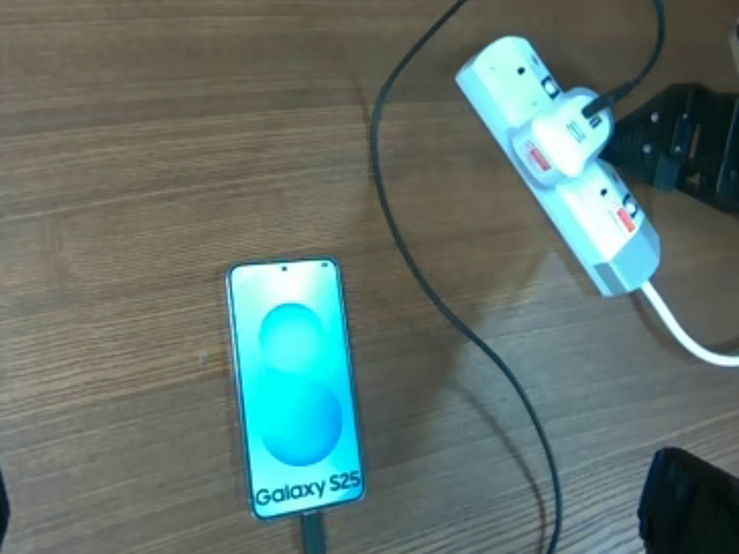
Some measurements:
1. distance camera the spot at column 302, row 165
about 42 cm
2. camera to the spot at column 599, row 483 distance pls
about 48 cm
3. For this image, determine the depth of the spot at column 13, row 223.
about 35 cm
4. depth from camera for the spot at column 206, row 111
about 40 cm
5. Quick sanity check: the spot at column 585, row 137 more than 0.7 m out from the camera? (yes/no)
no
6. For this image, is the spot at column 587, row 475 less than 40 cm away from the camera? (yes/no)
no
